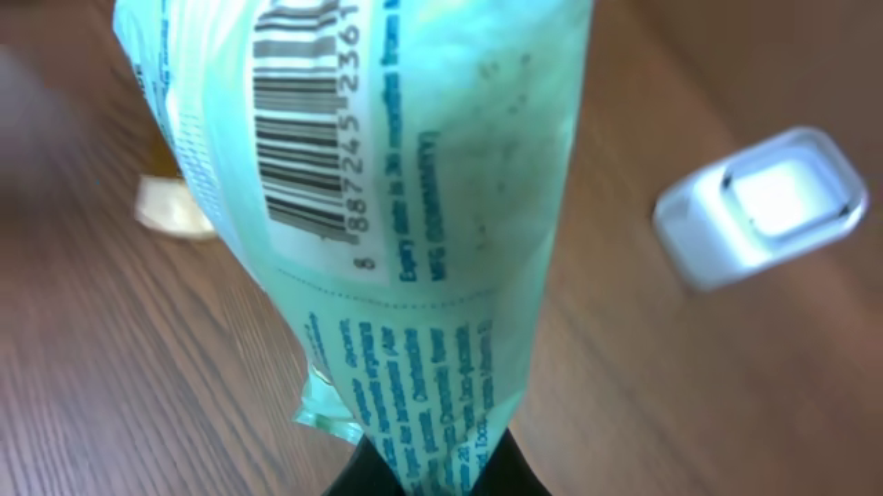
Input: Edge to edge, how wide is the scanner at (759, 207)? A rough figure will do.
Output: 10 cm
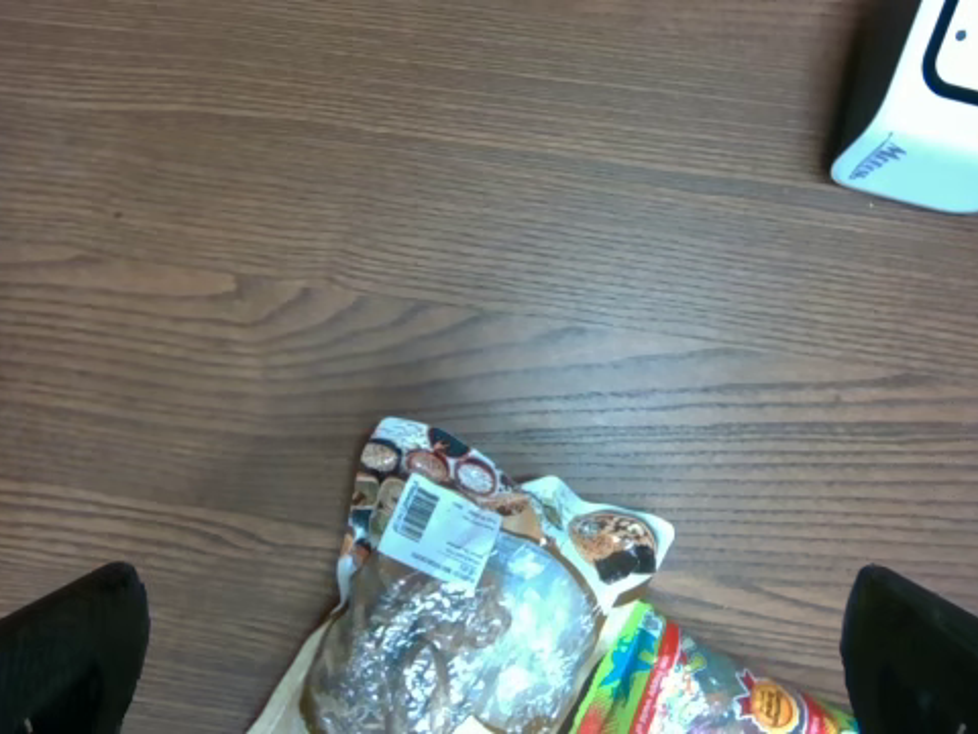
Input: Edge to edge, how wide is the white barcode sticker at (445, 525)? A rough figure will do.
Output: 5 cm
